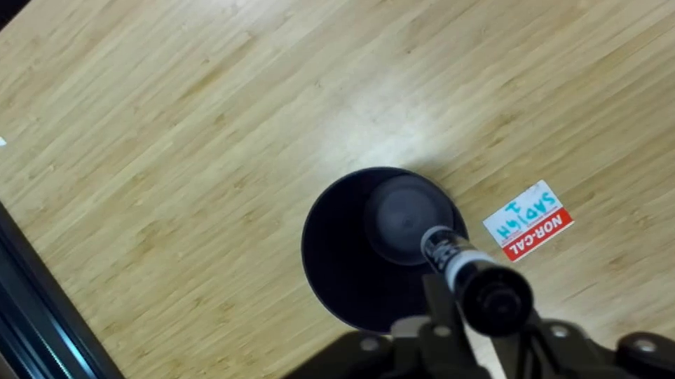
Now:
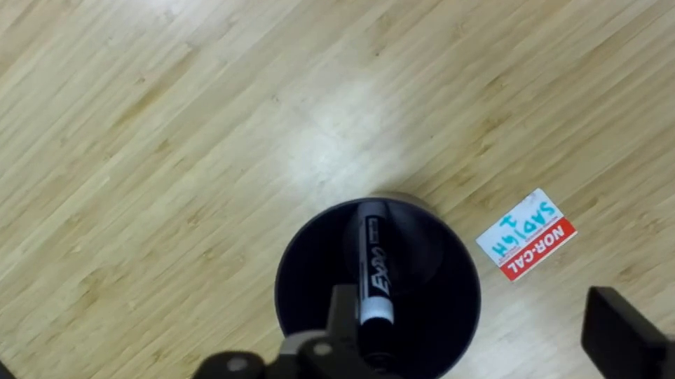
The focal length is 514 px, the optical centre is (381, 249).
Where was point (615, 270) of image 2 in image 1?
[606, 259]
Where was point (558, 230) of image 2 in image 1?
[557, 219]
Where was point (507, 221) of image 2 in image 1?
[511, 207]
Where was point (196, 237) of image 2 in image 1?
[240, 200]
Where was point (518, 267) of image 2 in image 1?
[518, 249]
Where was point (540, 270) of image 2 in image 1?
[538, 254]
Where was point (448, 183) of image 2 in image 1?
[462, 169]
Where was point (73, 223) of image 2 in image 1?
[138, 180]
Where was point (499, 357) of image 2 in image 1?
hidden
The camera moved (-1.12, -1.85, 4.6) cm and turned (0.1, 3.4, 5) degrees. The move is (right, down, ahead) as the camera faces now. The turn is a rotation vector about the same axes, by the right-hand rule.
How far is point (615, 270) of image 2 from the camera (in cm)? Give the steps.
In image 1: (606, 259)
Lens distortion: small
With the camera's turn undone = (606, 259) rotated by (-0.1, -3.4, -5) degrees = (571, 242)
Parallax in x = 571 - 615 = -44 px
Pixels from centre = 571 - 381 = 190 px
Depth = (focal length * move right - pixels from centre * move ahead) / parallax = (514 * (-1.12) - 190 * 4.6) / (-44) = (-575.68 - 874) / (-44) = -1449.68 / (-44) = 32.9 cm
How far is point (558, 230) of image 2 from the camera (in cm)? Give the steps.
In image 1: (557, 219)
Lens distortion: small
With the camera's turn undone = (557, 219) rotated by (-0.1, -3.4, -5) degrees = (520, 207)
Parallax in x = 520 - 558 = -38 px
Pixels from centre = 520 - 381 = 139 px
Depth = (focal length * move right - pixels from centre * move ahead) / parallax = (514 * (-1.12) - 139 * 4.6) / (-38) = (-575.68 - 639.4) / (-38) = -1215.08 / (-38) = 32.0 cm
